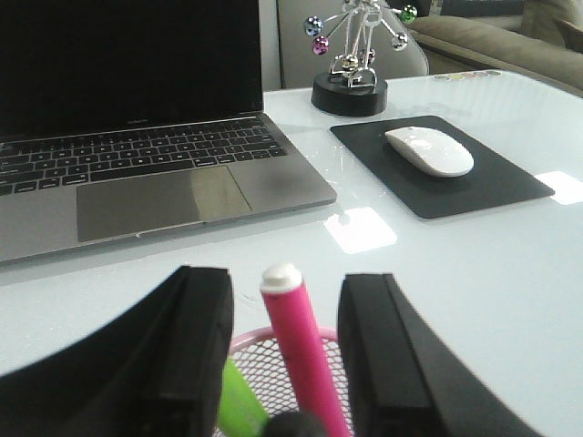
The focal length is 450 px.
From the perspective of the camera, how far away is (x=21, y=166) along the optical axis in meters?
0.427

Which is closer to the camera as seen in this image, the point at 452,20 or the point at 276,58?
the point at 276,58

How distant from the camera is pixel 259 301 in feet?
1.018

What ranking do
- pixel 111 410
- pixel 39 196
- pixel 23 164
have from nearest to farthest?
pixel 111 410
pixel 39 196
pixel 23 164

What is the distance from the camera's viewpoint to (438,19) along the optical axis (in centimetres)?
151.6

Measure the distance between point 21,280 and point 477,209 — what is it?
382 mm

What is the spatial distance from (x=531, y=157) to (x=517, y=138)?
5.2 centimetres

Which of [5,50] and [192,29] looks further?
[192,29]

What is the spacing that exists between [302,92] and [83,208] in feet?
1.296

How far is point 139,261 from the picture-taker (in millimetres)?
338

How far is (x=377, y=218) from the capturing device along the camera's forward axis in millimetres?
404

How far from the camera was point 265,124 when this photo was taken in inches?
21.26

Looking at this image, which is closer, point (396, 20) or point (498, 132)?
point (498, 132)

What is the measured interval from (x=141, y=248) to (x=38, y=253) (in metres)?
0.070

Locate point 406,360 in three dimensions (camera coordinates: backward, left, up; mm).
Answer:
(-81, -21, -29)

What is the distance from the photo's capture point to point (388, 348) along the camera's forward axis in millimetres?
84

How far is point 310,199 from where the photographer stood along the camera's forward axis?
16.03 inches

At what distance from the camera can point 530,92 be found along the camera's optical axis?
72.7cm

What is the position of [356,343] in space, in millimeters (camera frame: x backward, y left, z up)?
(-91, -13, -30)

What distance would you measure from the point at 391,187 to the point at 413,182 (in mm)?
27

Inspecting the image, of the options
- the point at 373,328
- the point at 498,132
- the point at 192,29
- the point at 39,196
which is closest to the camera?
the point at 373,328

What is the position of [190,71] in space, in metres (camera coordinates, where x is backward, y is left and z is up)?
(-0.518, 0.117, 0.147)

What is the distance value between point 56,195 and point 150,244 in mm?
106
